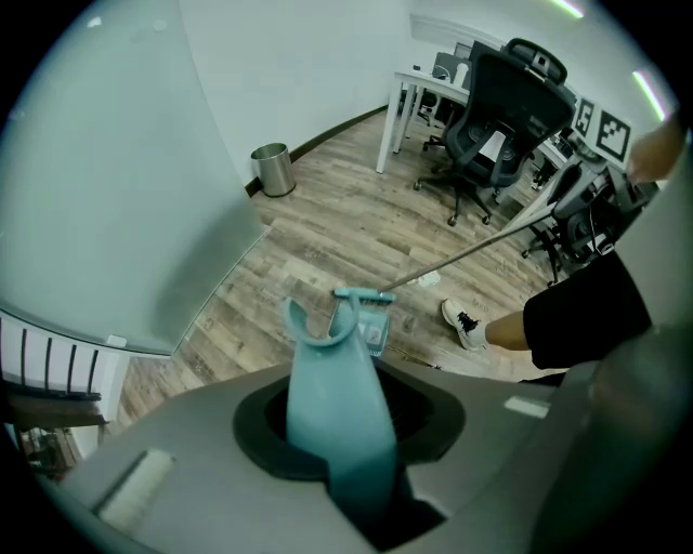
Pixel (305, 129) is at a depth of 1108 mm.
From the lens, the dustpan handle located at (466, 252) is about 300 mm away.
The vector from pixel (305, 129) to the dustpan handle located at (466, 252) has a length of 1597 mm.
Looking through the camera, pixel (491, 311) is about 742 mm away.
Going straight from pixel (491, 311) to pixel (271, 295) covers 1188 mm.
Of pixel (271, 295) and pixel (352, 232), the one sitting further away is pixel (352, 232).
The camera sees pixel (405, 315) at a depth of 723 mm.
